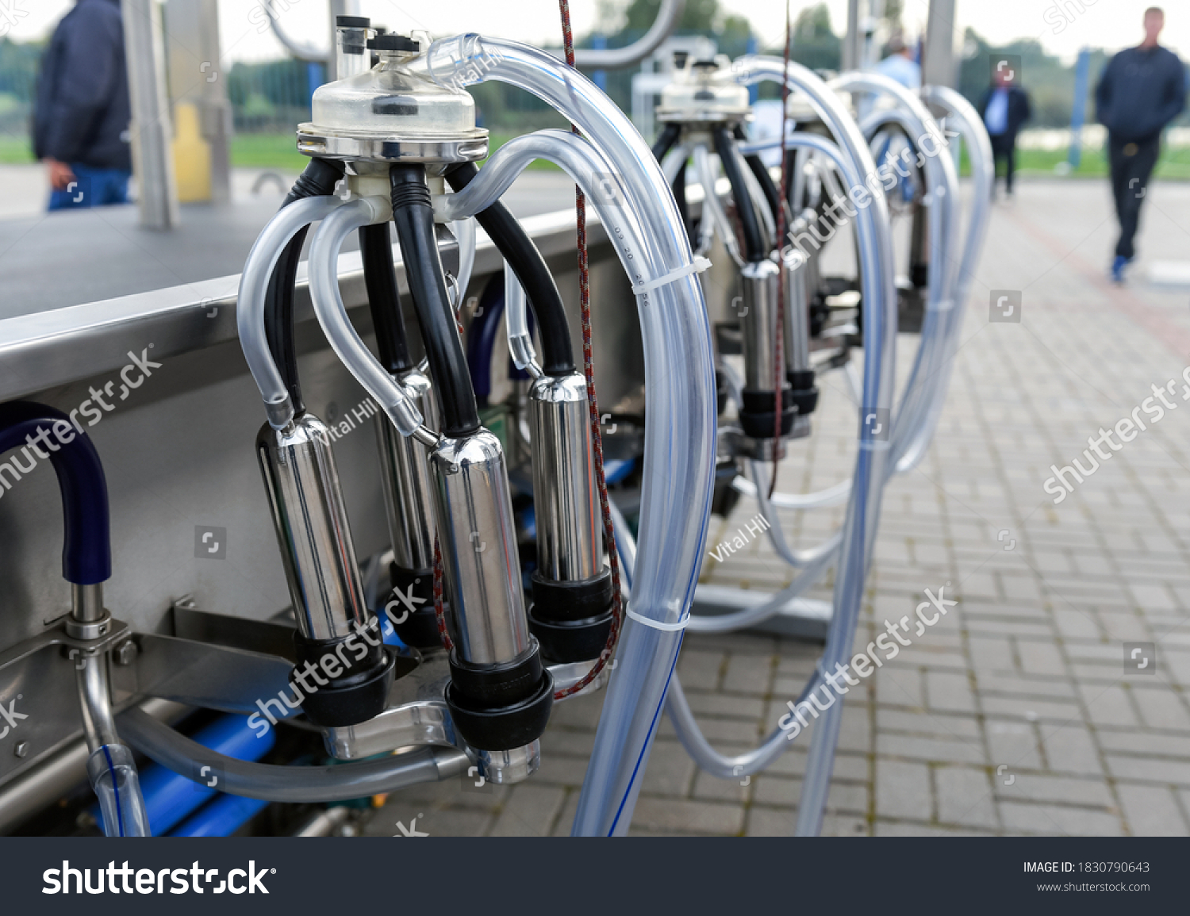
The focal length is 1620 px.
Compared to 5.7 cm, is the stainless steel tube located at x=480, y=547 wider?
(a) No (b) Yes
a
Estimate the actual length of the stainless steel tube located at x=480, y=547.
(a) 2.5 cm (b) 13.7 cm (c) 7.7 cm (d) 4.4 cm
b
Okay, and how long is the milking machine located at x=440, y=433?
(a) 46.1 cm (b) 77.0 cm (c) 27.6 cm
a
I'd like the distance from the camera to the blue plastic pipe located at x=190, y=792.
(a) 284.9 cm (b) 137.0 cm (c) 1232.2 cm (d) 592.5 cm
b
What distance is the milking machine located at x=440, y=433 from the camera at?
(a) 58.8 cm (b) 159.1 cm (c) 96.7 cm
c
